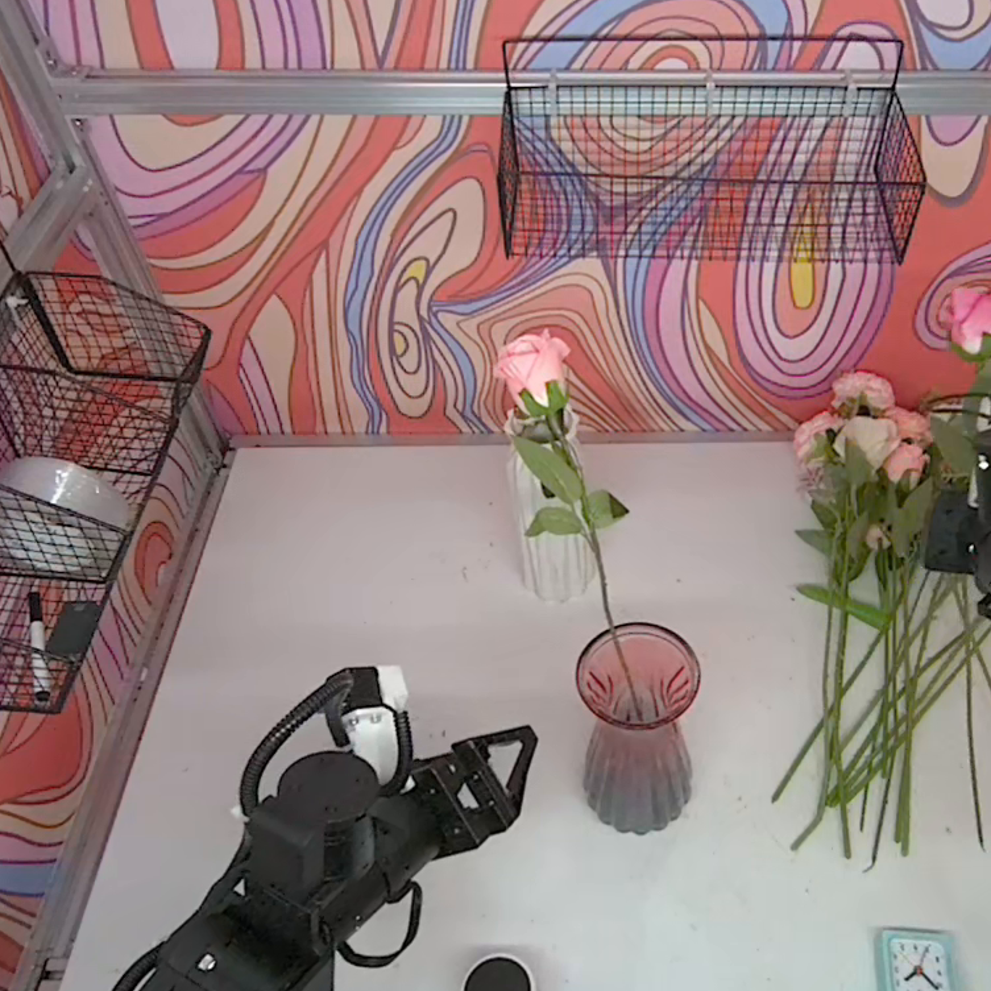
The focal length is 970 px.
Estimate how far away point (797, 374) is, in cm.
122.0
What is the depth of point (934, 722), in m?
0.973
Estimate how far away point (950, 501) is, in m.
0.742
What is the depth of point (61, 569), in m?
0.762
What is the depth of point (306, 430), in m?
1.270
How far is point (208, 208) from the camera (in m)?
1.027
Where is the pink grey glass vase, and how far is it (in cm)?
(637, 681), 82.0 cm
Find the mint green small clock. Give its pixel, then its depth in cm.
(917, 966), 80.9 cm
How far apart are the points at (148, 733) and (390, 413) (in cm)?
48.6
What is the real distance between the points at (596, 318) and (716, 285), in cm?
14.7
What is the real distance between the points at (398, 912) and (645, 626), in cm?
28.9
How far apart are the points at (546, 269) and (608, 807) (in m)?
0.599
